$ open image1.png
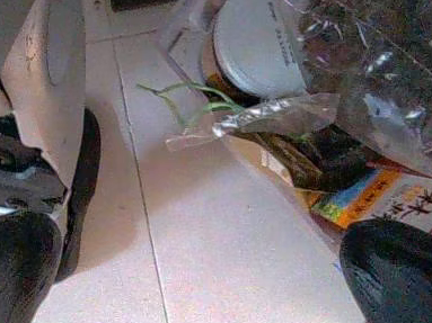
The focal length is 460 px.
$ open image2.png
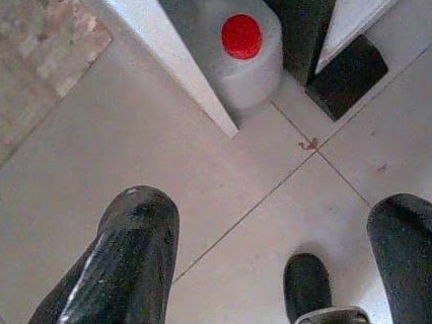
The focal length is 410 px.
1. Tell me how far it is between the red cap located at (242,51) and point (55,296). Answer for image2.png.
42 cm
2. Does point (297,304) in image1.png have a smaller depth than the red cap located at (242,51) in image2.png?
No
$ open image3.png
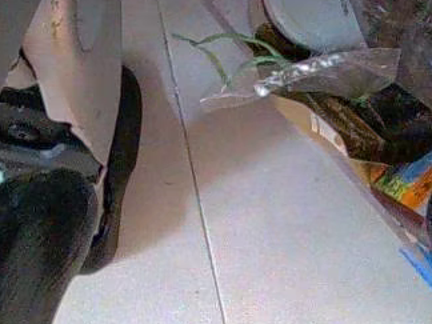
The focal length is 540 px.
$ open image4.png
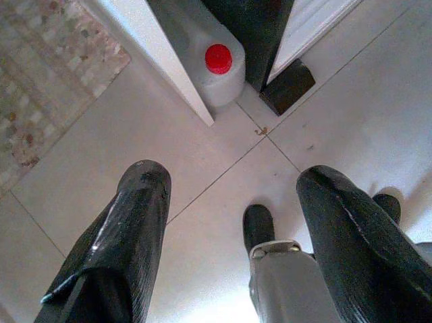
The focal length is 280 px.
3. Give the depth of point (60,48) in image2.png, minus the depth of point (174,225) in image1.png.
20 cm
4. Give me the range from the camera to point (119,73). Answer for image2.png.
72 cm
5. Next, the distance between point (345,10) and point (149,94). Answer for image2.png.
34 cm
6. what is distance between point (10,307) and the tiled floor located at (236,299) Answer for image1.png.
49 cm
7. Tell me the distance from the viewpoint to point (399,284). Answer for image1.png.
8 cm
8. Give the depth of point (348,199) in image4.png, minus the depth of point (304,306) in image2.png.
-51 cm
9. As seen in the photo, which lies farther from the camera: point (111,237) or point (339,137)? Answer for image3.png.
Point (111,237)
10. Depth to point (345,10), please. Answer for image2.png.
52 cm
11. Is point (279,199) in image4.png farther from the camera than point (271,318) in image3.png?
Yes
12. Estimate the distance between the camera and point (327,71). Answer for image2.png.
61 cm
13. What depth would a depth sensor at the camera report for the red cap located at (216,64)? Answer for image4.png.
44 cm
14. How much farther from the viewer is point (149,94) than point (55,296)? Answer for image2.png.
64 cm
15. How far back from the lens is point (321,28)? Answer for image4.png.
56 cm
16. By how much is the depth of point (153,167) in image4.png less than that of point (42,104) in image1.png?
11 cm
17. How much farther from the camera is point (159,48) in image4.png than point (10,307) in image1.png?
16 cm
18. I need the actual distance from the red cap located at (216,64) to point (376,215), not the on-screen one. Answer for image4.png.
41 cm
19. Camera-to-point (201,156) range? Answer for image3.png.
56 cm
